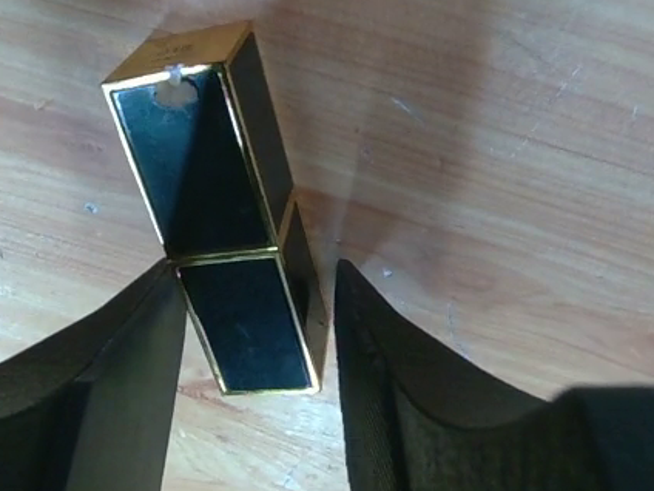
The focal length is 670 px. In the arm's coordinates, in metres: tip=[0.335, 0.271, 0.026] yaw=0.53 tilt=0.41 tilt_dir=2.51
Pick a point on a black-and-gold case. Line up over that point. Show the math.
Black-and-gold case: at (227, 221)
Spot straight below the gripper: (253, 273)
Offset right in the picture ≈ -0.002 m
Offset up in the picture ≈ 0.023 m
Picture right, in the arm's axes = (cos(yaw), sin(yaw)) = (cos(0.53), sin(0.53)) = (0.863, 0.506)
Picture up, in the arm's axes = (-sin(yaw), cos(yaw)) = (-0.506, 0.863)
Move = offset right · picture right + offset up · picture up = -0.002 · (0.863, 0.506) + 0.023 · (-0.506, 0.863) = (-0.013, 0.019) m
Goal = tip + move = (0.335, 0.271) + (-0.013, 0.019) = (0.322, 0.290) m
Length of the move = √((-0.013)² + 0.019²) = 0.023 m
Lined up to begin with (within 0.02 m)? 0.023 ≥ 0.02, so no
